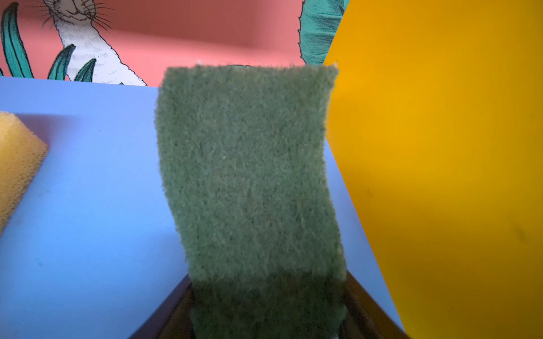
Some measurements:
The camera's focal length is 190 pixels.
Prompt: Seen from the camera, which is farther off, pixel (205, 130) or pixel (62, 150)? Answer in a sentence.
Response: Out of pixel (205, 130) and pixel (62, 150), the one further from the camera is pixel (62, 150).

Prompt: Estimate depth: pixel (394, 156). Answer in a sentence.
Response: In this image, the depth of pixel (394, 156) is roughly 0.112 m.

Prompt: Which is farther out, pixel (206, 98) or pixel (436, 156)? Answer in a sentence.
Response: Seen from the camera, of pixel (206, 98) and pixel (436, 156) the further one is pixel (436, 156).

Prompt: Distance from pixel (436, 156) to pixel (62, 150)? Answer in a sentence.
Response: Measured point to point, pixel (62, 150) and pixel (436, 156) are 0.220 m apart.

Prompt: Can you tell how far pixel (442, 180) is from the camera? Answer in a sentence.
Response: In camera coordinates, pixel (442, 180) has a depth of 0.088 m.

